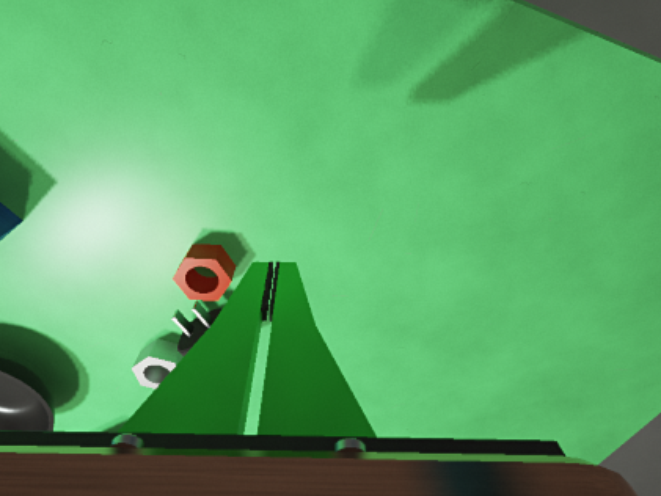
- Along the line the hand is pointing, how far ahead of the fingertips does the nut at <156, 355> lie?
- 2.0 inches
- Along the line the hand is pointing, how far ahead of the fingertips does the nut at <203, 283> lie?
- 2.3 inches
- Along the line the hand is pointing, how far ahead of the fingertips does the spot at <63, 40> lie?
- 2.5 inches
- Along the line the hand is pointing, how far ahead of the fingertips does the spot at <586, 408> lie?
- 2.7 inches
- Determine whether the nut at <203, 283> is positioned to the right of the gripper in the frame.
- no
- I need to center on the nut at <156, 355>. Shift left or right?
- left
